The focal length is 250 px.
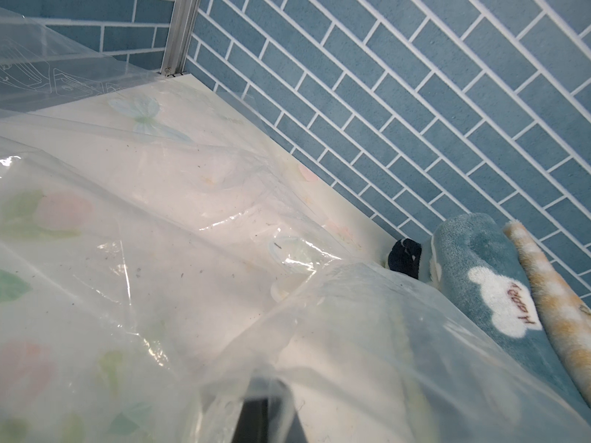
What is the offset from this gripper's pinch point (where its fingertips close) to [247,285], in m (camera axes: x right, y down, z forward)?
(-0.044, 0.012, 0.180)

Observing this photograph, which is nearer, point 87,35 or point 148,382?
point 148,382

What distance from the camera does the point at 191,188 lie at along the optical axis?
12.21 inches

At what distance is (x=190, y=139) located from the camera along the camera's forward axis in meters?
0.374

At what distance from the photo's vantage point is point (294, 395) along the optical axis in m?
0.216

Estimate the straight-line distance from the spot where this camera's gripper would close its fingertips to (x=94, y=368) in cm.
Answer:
14.9

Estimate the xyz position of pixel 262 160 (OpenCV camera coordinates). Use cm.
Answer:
(-6.5, -10.4, 46.1)

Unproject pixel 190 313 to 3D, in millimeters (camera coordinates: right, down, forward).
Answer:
(-97, 80, 216)

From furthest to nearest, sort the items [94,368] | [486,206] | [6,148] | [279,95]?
[486,206] → [279,95] → [6,148] → [94,368]

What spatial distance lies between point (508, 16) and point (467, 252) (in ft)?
1.095

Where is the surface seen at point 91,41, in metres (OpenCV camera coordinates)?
(-0.289, -0.238, 0.332)

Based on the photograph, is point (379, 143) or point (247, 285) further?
point (379, 143)

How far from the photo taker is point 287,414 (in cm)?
6.9

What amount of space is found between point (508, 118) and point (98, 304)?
2.093 feet

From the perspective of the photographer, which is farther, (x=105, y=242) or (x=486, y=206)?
(x=486, y=206)

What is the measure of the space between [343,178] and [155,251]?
1.479ft

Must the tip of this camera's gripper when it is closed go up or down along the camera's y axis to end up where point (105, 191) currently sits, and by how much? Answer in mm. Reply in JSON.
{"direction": "up", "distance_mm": 85}

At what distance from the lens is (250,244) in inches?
12.29

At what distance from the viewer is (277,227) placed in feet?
1.194

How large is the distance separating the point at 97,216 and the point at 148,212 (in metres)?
0.046

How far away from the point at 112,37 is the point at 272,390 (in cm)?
50.1

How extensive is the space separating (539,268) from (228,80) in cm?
57.6

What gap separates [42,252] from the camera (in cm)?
17.3

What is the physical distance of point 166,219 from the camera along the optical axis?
25.9cm

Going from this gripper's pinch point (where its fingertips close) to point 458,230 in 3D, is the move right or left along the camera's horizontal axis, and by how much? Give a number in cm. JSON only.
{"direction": "right", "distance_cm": 21.9}

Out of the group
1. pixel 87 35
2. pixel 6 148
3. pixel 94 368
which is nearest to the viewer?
pixel 94 368

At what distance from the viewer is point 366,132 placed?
1.746 ft
